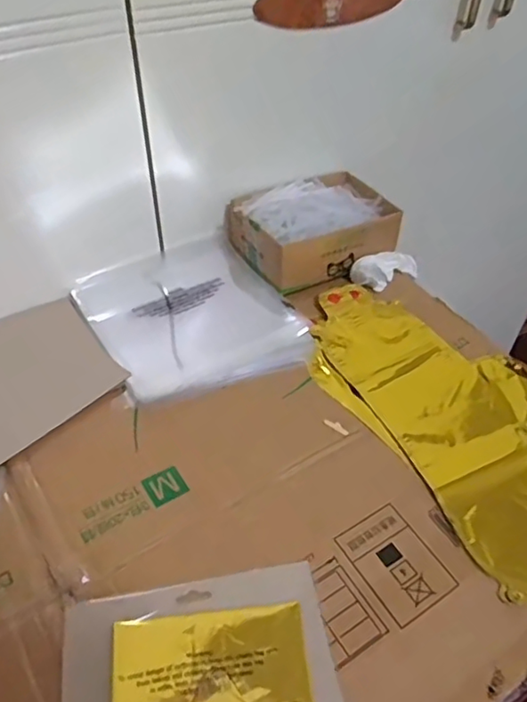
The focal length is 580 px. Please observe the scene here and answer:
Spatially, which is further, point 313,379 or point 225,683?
point 313,379

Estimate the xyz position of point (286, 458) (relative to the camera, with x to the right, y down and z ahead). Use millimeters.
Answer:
(22, 105, 555)

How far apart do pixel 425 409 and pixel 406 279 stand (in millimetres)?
232

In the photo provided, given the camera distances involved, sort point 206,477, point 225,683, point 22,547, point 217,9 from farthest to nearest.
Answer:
point 217,9
point 206,477
point 22,547
point 225,683

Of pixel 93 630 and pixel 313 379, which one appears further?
pixel 313 379

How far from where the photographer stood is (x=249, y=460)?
1.808 feet

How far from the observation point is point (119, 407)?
0.594 m

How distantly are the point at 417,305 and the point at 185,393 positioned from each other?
1.048 ft

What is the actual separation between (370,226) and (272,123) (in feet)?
2.087

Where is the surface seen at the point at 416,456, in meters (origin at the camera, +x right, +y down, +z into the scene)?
(0.150, 0.104, 0.558)

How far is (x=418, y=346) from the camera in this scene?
657 mm

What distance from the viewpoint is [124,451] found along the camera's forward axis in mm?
559

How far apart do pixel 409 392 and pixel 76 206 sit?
0.422 meters

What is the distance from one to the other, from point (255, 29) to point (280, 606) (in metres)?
0.587

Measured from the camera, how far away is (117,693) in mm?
397

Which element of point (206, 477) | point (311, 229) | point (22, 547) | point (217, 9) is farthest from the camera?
point (311, 229)

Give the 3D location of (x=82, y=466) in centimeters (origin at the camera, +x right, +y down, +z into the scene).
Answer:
(-17.0, 10.9, 54.8)

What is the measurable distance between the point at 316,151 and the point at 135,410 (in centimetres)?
88.2

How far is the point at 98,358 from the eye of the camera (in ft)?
2.377

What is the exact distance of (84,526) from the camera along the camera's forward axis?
0.500 meters

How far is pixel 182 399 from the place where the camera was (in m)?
0.602

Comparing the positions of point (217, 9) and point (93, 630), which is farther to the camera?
point (217, 9)

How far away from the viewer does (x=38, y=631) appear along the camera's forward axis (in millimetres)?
437
